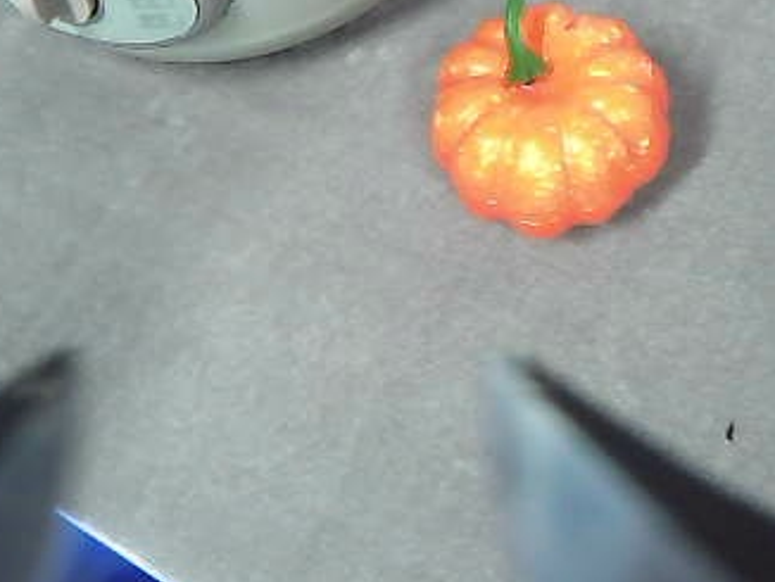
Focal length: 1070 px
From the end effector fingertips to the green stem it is 25.2 cm.
